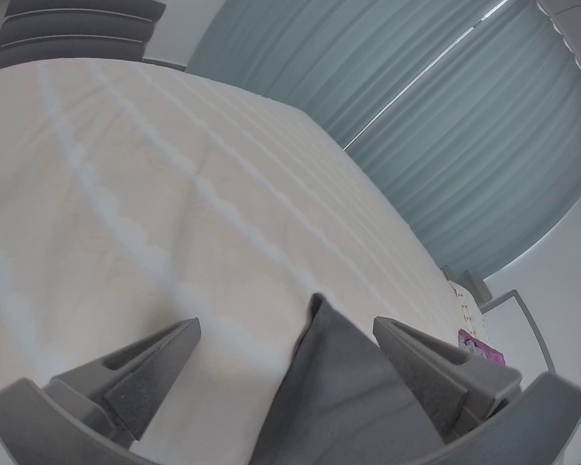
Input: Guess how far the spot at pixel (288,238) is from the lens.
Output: The z-distance from the camera to the spot at pixel (288,238) is 19.3cm.
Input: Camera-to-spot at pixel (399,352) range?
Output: The distance from the camera to the spot at pixel (399,352) comes out to 6.8cm.
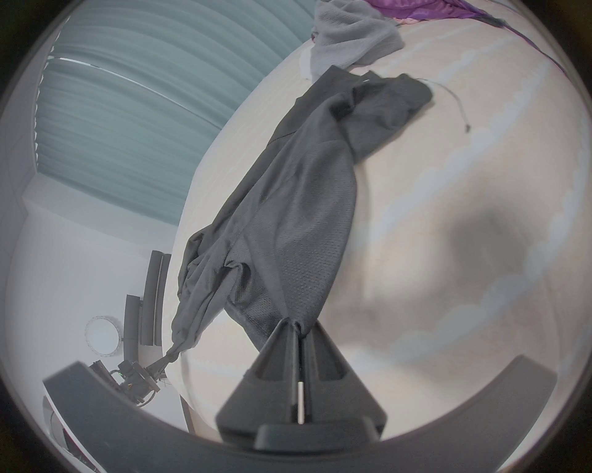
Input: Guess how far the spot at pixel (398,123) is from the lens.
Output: The z-distance from the camera to the spot at pixel (398,123) is 9.5cm.
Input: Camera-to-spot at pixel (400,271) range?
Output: The distance from the camera to the spot at pixel (400,271) comes out to 7.7cm.
